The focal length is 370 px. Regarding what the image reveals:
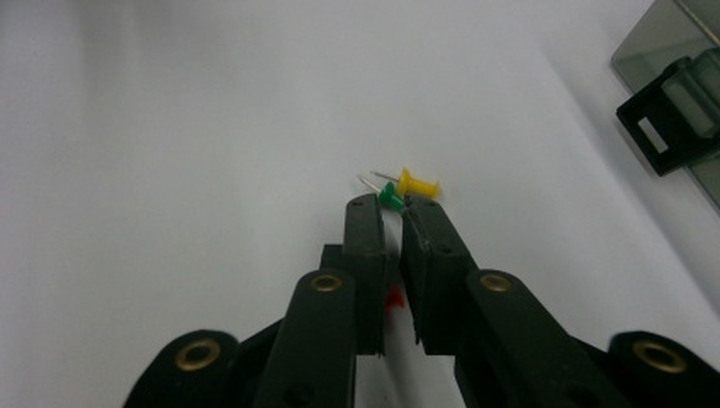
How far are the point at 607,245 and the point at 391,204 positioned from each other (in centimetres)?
7.0

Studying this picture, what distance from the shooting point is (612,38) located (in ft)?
0.485

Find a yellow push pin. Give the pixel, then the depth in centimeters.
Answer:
(416, 184), 11.3 centimeters

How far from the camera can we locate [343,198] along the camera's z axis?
0.409 feet

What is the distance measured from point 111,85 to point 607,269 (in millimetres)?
191

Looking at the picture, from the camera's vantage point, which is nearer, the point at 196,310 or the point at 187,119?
the point at 196,310

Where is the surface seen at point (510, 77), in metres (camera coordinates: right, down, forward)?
(0.059, -0.049, 0.142)

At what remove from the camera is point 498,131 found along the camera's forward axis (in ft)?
0.434

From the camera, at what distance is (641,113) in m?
0.120

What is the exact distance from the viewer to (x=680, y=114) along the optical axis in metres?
0.110

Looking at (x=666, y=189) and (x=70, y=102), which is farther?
(x=70, y=102)

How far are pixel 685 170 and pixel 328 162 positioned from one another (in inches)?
4.77

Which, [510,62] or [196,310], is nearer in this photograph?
[196,310]

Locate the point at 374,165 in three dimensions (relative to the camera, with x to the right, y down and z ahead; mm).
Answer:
(6, -14, 129)

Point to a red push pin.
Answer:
(393, 298)

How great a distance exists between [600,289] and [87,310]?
157mm

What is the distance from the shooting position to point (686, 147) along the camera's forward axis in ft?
0.361

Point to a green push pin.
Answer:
(391, 198)

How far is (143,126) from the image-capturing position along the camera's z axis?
0.138m

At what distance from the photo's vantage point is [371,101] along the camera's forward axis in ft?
0.456
